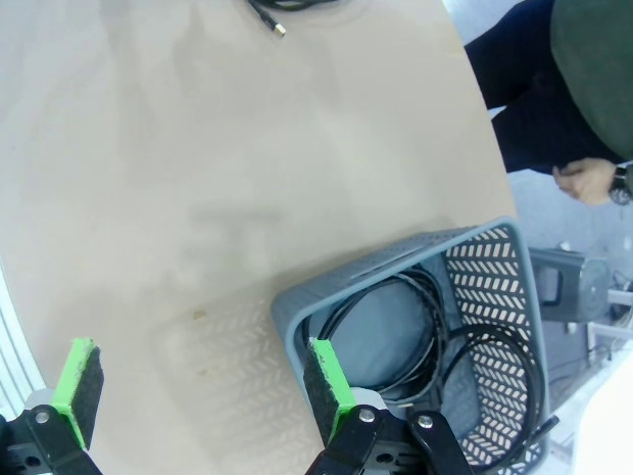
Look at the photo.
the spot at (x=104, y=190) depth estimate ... 0.319m
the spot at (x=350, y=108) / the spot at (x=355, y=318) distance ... 0.216m
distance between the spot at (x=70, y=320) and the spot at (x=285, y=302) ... 0.226m
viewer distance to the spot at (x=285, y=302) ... 0.301m
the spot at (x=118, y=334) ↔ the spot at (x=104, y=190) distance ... 0.142m
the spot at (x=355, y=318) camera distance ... 0.375m
